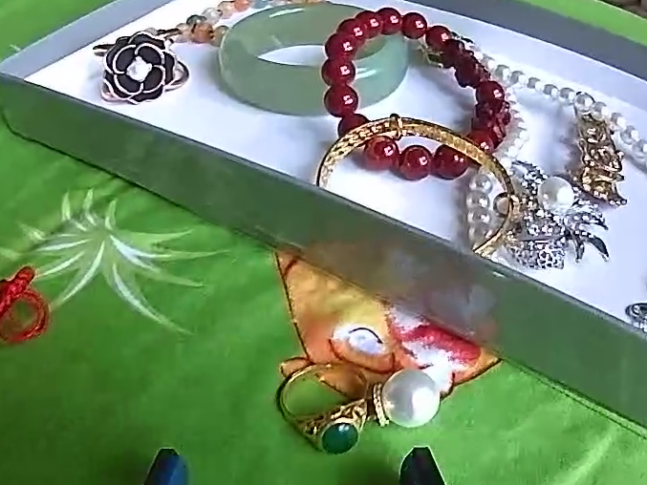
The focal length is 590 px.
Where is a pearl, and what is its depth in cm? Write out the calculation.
Position in the image: (411, 396)
Opposite edges: (379, 398), (440, 398)
Size in the image = 440 - 379 = 61 px
Actual size ≈ 1.4 cm
Depth = focal length × actual size / size in the image = 590 × 1.4 / 61 = 13.5 cm
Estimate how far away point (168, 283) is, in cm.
17.1
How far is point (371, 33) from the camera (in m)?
0.208
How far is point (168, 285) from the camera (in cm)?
17.1
